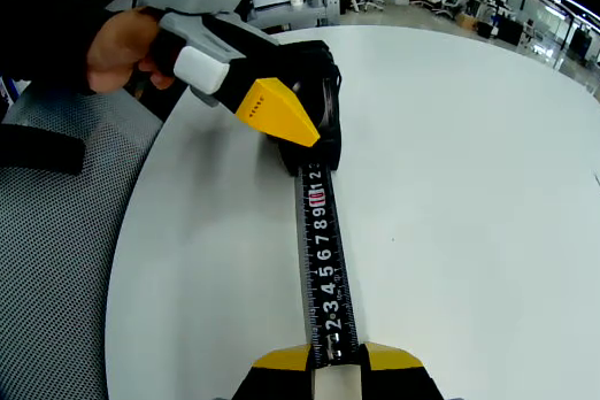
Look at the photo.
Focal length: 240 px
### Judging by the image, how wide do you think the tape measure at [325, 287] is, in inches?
0.9 in

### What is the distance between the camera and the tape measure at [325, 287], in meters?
0.128 m

